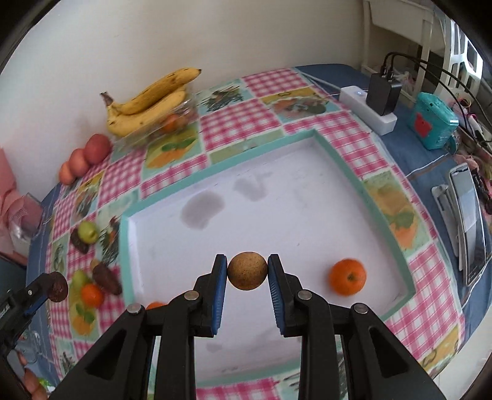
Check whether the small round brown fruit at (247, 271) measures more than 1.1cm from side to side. yes
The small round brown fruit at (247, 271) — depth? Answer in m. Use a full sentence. In camera coordinates, the small round brown fruit at (247, 271) has a depth of 0.104m.
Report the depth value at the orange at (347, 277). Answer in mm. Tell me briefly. The orange at (347, 277) appears at a camera distance of 137mm.
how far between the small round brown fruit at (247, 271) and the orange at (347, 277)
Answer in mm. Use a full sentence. The 3D distance between the small round brown fruit at (247, 271) and the orange at (347, 277) comes to 95mm.
